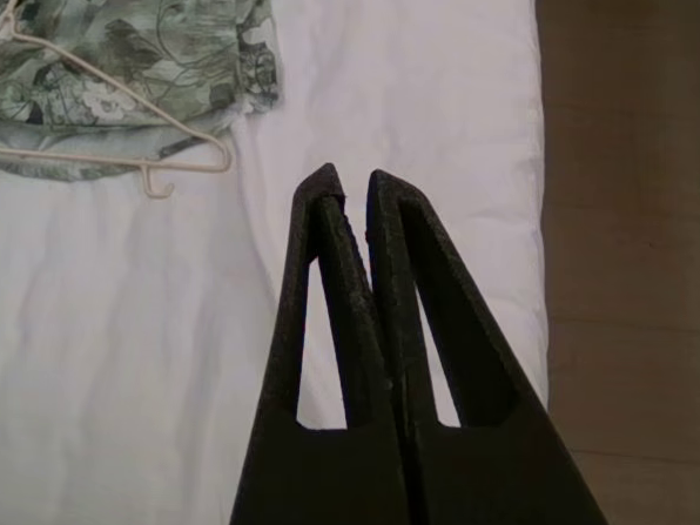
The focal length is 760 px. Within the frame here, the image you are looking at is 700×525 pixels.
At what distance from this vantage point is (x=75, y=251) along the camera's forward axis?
0.563 m

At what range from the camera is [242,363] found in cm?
53.5

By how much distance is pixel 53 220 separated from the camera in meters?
0.572

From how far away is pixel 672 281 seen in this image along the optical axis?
1.249 metres

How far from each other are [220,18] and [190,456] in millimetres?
354

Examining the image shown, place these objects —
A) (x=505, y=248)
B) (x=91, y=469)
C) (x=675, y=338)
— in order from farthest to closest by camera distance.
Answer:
(x=675, y=338) → (x=505, y=248) → (x=91, y=469)

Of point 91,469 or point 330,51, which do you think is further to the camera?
point 330,51

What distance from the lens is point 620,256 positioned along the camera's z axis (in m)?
1.257

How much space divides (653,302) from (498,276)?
2.421 ft

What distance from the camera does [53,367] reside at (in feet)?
1.727

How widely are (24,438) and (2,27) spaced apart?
1.110 ft

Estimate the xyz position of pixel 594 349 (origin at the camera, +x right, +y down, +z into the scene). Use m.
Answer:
(0.375, 0.132, 1.198)

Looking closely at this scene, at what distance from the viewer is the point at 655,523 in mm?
1108

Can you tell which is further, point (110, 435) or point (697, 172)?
point (697, 172)

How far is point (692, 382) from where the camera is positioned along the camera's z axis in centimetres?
118.9

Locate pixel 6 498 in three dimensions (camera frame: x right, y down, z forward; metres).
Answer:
(-0.227, 0.156, 0.492)

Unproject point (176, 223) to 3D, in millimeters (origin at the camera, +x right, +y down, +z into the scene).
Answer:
(-135, -30, 578)

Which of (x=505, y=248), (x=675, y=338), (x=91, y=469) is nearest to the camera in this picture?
(x=91, y=469)

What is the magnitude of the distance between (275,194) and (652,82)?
1039 millimetres

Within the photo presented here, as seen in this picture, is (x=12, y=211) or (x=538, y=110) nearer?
(x=12, y=211)

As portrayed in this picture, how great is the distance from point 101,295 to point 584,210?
93.6 cm

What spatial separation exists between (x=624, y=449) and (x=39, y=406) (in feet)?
2.937

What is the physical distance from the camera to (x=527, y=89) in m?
0.670
